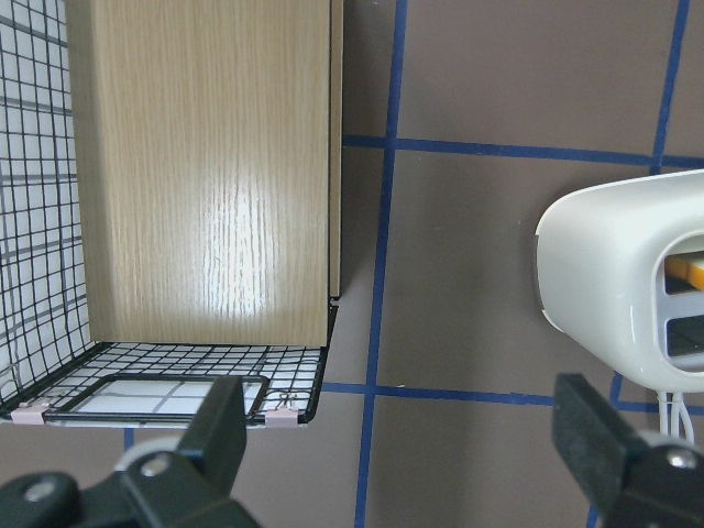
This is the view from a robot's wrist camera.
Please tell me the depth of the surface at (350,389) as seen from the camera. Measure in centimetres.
Around 49.3 centimeters.
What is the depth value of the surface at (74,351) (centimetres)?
Depth: 44.5 centimeters.
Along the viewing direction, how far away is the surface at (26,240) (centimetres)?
Estimated at 40.3 centimeters.
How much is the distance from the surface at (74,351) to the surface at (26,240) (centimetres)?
They're about 10.5 centimeters apart.
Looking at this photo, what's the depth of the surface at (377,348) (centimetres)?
48.7 centimeters or so.
